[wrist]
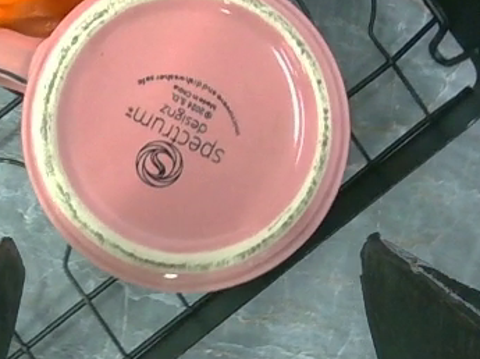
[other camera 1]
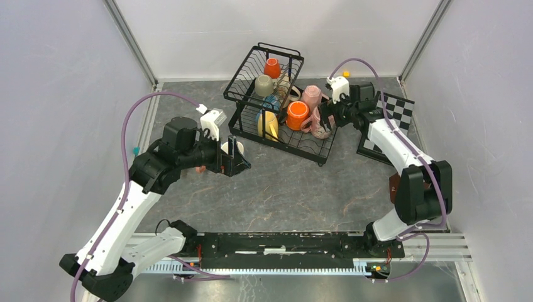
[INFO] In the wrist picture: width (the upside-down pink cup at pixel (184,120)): 8 cm
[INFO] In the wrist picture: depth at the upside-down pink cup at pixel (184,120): 16 cm
